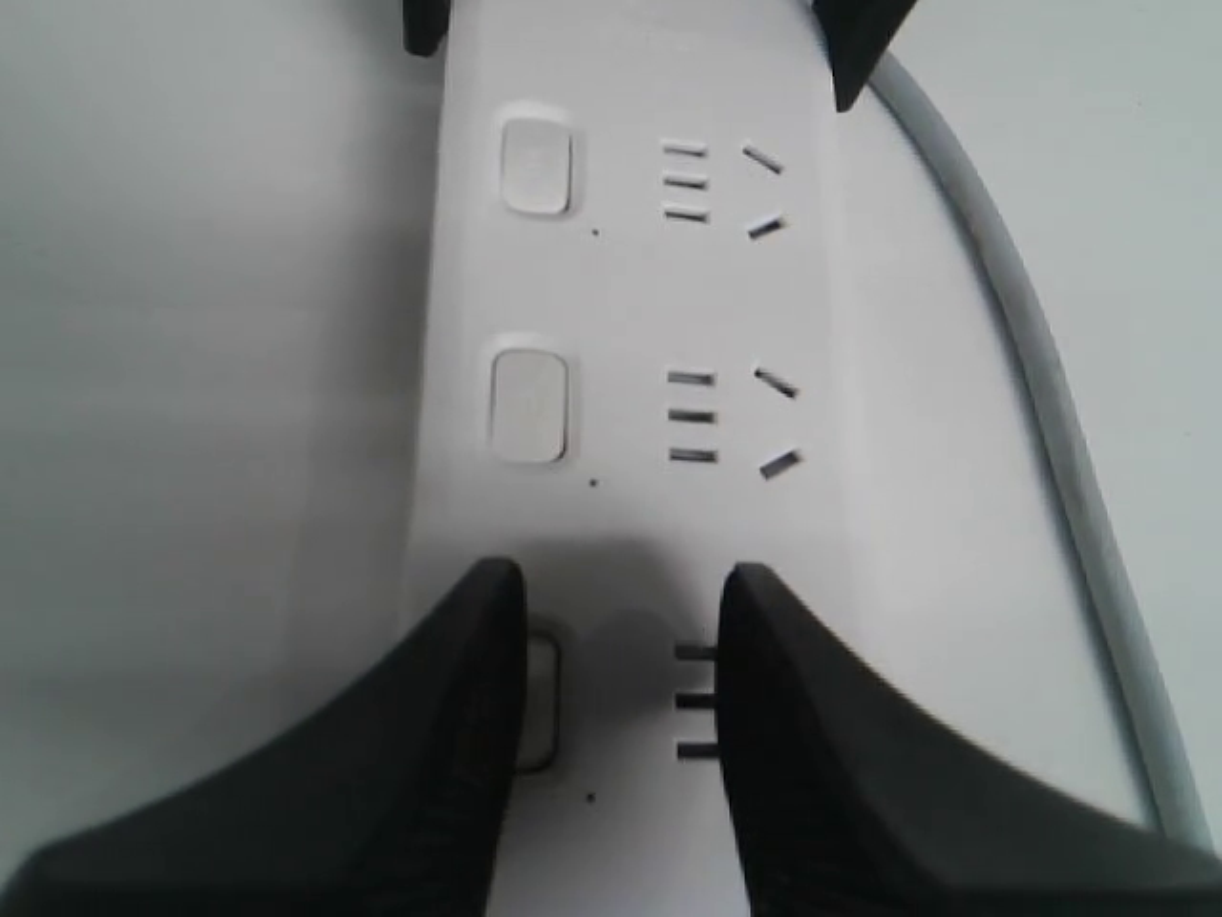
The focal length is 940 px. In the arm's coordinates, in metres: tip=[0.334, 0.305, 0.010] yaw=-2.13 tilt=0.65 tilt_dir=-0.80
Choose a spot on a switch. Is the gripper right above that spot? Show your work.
Switch: pixel (545, 698)
Spot straight below the gripper: (604, 682)
Gap right in the image ≈ -0.008 m
Gap up in the image ≈ -0.003 m
Image right, in the arm's axes = (cos(yaw), sin(yaw)) = (cos(-2.13), sin(-2.13)) = (-0.531, -0.848)
Image up, in the arm's axes = (-sin(yaw), cos(yaw)) = (0.848, -0.531)
Move = gap right · image right + gap up · image up = -0.008 · (-0.531, -0.848) + (-0.003) · (0.848, -0.531) = (0.002, 0.008) m
Goal = tip + move = (0.334, 0.305) + (0.002, 0.008) = (0.336, 0.313) m
Distance to move = √(0.002² + 0.008²) = 0.008 m
Lined up (within 0.02 m)? 0.008 < 0.02, so yes
